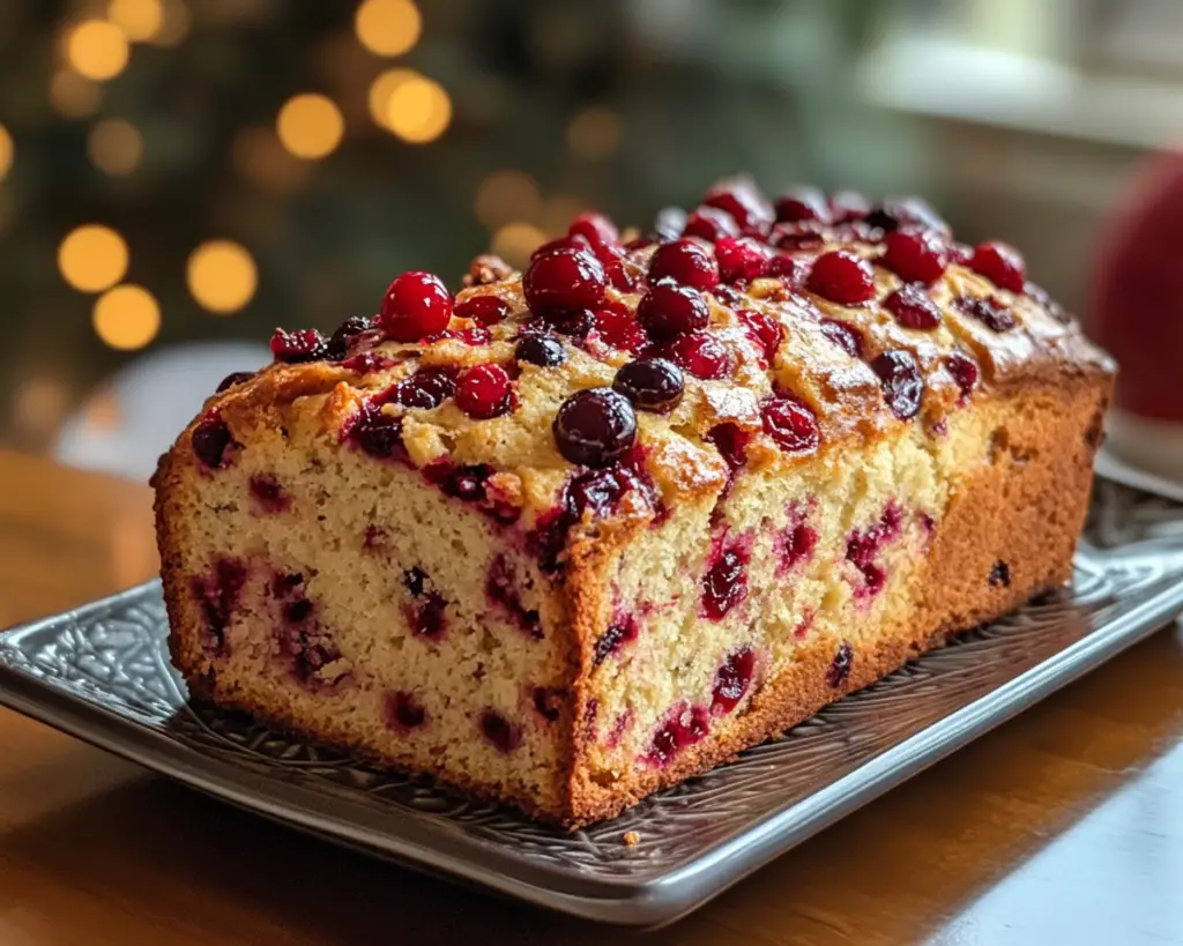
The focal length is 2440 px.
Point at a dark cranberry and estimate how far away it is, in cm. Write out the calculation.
Pixel: (595, 427)
Edge pixels: (555, 441), (634, 412)
Span in the image = sqrt((634 - 555)^2 + (441 - 412)^2) = 84 px
Actual span ≈ 1.6 cm
Depth = focal length * actual span / span in the image = 2440 * 1.6 / 84 = 46.5 cm
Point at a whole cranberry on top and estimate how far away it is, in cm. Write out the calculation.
Pixel: (415, 306)
Edge pixels: (384, 333), (443, 284)
Span in the image = sqrt((443 - 384)^2 + (333 - 284)^2) = 77 px
Actual span ≈ 1.6 cm
Depth = focal length * actual span / span in the image = 2440 * 1.6 / 77 = 50.7 cm
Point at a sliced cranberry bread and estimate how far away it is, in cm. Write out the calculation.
Pixel: (632, 492)
Edge pixels: (170, 612), (1107, 379)
Span in the image = sqrt((1107 - 170)^2 + (612 - 379)^2) = 966 px
Actual span ≈ 19.6 cm
Depth = focal length * actual span / span in the image = 2440 * 19.6 / 966 = 49.5 cm
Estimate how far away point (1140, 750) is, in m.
0.520
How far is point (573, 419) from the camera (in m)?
0.459
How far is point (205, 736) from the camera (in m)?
0.493
